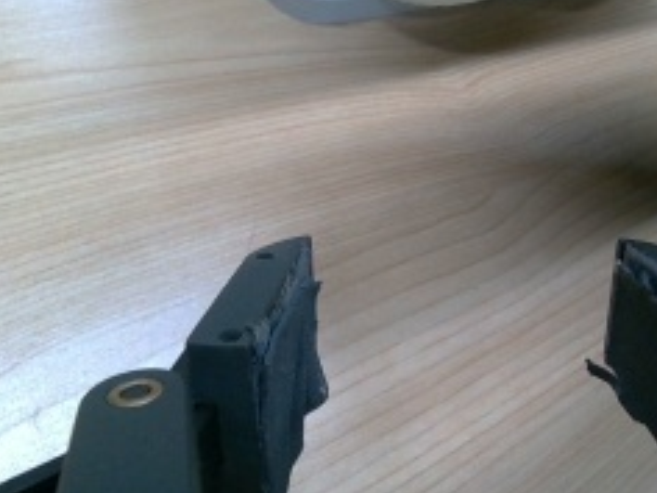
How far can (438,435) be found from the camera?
175 millimetres

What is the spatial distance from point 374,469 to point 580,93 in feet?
0.637

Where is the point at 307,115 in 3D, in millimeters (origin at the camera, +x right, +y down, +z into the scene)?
(-7, -47, 222)

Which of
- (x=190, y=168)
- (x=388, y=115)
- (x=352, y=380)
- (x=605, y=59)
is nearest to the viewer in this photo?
(x=352, y=380)

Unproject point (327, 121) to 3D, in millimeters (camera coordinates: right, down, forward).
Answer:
(0, -45, 223)

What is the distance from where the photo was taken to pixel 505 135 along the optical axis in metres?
0.241

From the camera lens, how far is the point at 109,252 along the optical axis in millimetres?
181

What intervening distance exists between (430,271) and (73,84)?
12.9 cm

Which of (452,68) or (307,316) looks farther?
(452,68)

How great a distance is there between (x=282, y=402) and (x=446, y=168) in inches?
6.28

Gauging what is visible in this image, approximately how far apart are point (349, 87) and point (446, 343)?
0.105 m

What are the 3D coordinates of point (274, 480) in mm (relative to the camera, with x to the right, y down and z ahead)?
(-7, 31, 80)

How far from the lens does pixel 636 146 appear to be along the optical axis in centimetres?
25.9

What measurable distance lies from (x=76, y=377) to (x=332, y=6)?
0.163 metres

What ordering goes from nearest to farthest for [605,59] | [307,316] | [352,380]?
[307,316], [352,380], [605,59]

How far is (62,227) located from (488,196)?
142mm

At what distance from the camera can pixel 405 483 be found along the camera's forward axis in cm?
16.7

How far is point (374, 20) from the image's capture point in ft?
0.833

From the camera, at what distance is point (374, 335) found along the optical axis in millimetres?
186

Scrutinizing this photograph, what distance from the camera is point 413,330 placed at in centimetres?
19.0

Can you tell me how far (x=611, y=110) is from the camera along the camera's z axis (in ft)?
0.872

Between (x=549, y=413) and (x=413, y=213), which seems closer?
(x=549, y=413)

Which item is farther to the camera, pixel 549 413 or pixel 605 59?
pixel 605 59
